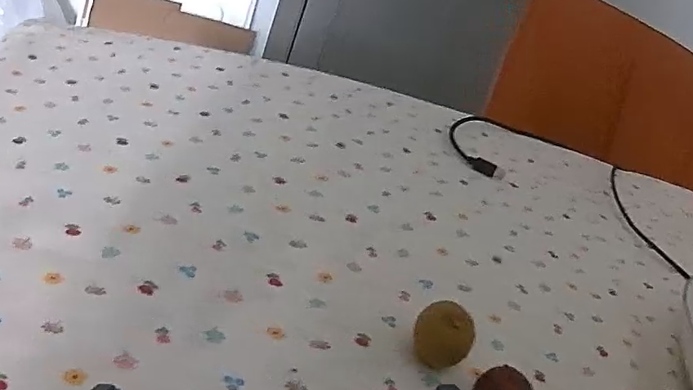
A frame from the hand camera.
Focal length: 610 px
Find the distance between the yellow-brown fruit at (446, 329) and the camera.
23.8 cm.
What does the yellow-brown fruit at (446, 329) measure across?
2.6 cm.
